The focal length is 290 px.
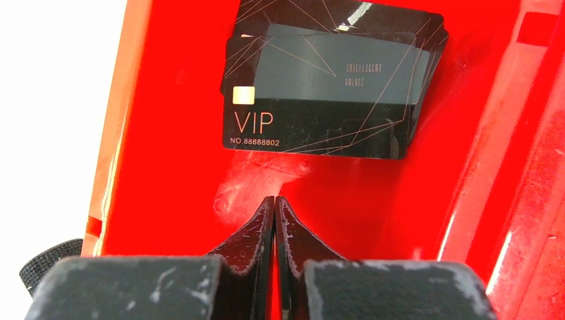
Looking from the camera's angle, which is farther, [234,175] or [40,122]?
[40,122]

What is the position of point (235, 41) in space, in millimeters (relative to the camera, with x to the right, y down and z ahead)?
(-24, -61, 145)

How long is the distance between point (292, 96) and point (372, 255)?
99mm

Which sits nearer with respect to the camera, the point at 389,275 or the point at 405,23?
the point at 389,275

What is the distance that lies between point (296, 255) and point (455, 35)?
5.28 inches

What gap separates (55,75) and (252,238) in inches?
8.26

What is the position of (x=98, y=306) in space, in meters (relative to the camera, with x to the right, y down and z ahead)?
(-0.019, 0.015, 0.030)

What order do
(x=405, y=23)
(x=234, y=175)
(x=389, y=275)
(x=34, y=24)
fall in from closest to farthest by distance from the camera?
1. (x=389, y=275)
2. (x=405, y=23)
3. (x=234, y=175)
4. (x=34, y=24)

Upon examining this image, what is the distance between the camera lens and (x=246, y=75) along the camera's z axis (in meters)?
0.14

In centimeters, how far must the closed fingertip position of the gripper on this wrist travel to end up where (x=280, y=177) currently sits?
2.4

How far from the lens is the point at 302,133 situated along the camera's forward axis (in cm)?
14.2

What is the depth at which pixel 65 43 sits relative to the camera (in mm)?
200

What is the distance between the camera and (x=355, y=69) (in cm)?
13.7

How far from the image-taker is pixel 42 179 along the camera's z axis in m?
0.21

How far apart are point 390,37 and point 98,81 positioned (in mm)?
186

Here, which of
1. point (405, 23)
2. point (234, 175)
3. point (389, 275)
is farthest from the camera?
point (234, 175)

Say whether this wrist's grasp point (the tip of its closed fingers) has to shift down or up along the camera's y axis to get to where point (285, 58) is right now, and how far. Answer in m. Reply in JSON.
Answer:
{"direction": "up", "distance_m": 0.071}

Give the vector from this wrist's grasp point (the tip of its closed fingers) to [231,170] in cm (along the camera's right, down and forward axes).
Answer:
(-2.7, -1.5, 2.5)

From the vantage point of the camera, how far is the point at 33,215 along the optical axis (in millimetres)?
218

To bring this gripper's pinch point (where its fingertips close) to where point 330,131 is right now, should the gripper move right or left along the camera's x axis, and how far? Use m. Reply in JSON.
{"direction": "right", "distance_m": 0.027}

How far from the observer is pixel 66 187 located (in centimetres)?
20.8

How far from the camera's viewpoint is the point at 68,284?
1.22 inches

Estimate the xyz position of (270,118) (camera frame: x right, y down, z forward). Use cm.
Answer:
(-0.6, -2.2, 14.4)

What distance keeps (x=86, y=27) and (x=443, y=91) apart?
0.749ft

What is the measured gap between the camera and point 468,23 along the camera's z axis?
0.445ft
